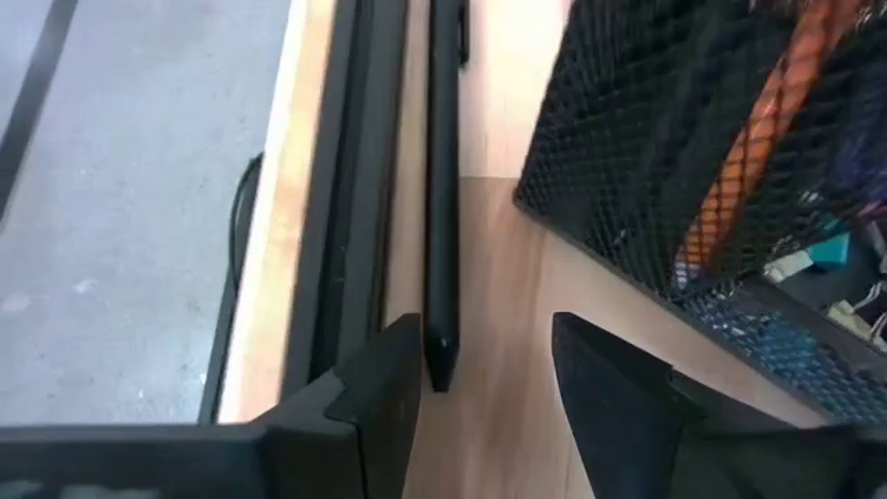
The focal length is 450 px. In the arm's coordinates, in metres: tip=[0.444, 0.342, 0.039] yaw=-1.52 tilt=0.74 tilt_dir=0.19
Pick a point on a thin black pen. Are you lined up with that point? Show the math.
Thin black pen: pixel (441, 250)
Where the gripper would land if lowered straight down: (490, 344)
Gap right in the image ≈ -0.013 m
Gap up in the image ≈ 0.025 m
Image right, in the arm's axes = (cos(yaw), sin(yaw)) = (cos(-1.52), sin(-1.52)) = (0.051, -0.999)
Image up, in the arm's axes = (-sin(yaw), cos(yaw)) = (0.999, 0.051)
Move = gap right × image right + gap up × image up = -0.013 × (0.051, -0.999) + 0.025 × (0.999, 0.051) = (0.024, 0.014) m
Goal = tip + move = (0.444, 0.342) + (0.024, 0.014) = (0.468, 0.356) m
Length of the move = √(0.024² + 0.014²) = 0.028 m
Lined up (within 0.02 m)? 0.028 ≥ 0.02, so no
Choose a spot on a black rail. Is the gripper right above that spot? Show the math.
Black rail: pixel (363, 180)
Where the gripper would land if lowered straight down: (490, 344)
Gap right in the image ≈ -0.033 m
Gap up in the image ≈ 0.042 m
Image right, in the arm's axes = (cos(yaw), sin(yaw)) = (cos(-1.52), sin(-1.52)) = (0.051, -0.999)
Image up, in the arm's axes = (-sin(yaw), cos(yaw)) = (0.999, 0.051)
Move = gap right × image right + gap up × image up = -0.033 × (0.051, -0.999) + 0.042 × (0.999, 0.051) = (0.040, 0.035) m
Goal = tip + move = (0.444, 0.342) + (0.040, 0.035) = (0.484, 0.377) m
Length of the move = √(0.040² + 0.035²) = 0.053 m
Lined up (within 0.02 m)? 0.053 ≥ 0.02, so no
